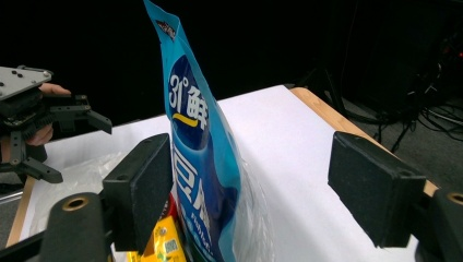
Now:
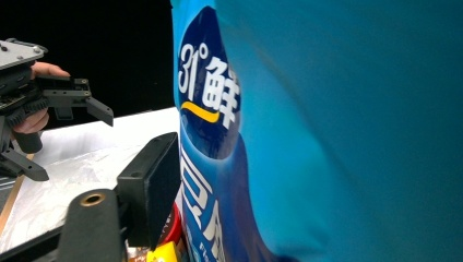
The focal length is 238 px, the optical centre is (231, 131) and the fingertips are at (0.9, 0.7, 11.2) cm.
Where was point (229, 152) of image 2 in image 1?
[205, 145]
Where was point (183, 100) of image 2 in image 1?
[174, 113]
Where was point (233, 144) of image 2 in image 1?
[207, 139]
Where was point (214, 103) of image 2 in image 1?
[194, 114]
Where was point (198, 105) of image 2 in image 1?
[184, 115]
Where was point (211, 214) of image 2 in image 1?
[197, 189]
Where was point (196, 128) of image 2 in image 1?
[183, 131]
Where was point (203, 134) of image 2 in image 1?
[188, 135]
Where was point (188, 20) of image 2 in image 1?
[174, 59]
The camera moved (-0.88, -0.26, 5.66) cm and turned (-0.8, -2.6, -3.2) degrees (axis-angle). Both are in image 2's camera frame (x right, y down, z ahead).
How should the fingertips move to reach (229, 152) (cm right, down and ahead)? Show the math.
In image 1: (205, 145)
Lens distortion: small
Corrected for the turn = (205, 145) rotated by (0.8, 2.6, 3.2) degrees = (215, 140)
Disparity in x = 215 - 229 = -14 px
Pixels from centre = 215 - 231 = -16 px
Depth = (focal length · move right - pixels from centre · move ahead) / disparity = (238 · (-0.88) - (-16) · 5.66) / (-14) = (-209.44 - (-90.56)) / (-14) = -118.88 / (-14) = 8.5 cm
Right of the camera = (x - centre x) · depth / focal length = (229 - 231) · 8.5 / 238 = -0.1 cm
Down from the camera = (y - centre y) · depth / focal length = (152 - 131) · 8.5 / 238 = 0.8 cm
From the fingertips = (right, down, depth) - fingertips = (-0.1, 0.8, 8.5) - (0.9, 0.7, 11.2) = (-1.0, 0.1, -2.7) cm
Between the fingers? maybe
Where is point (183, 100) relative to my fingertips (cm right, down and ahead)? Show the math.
In image 1: (174, 113)
Lens distortion: small
Corrected for the turn = (174, 113) rotated by (0.8, 2.6, 3.2) degrees = (186, 107)
Disparity in y = 107 - 100 = 7 px, too small to triangulate
Depth by eye ≈ 12.0 cm
Right of the camera = (x - centre x) · depth / focal length = (183 - 231) · 12.0 / 238 = -2.4 cm
Down from the camera = (y - centre y) · depth / focal length = (100 - 131) · 12.0 / 238 = -1.6 cm
From the fingertips = (right, down, depth) - fingertips = (-2.4, -1.6, 12.0) - (0.9, 0.7, 11.2) = (-3.3, -2.3, 0.8) cm
Between the fingers? no
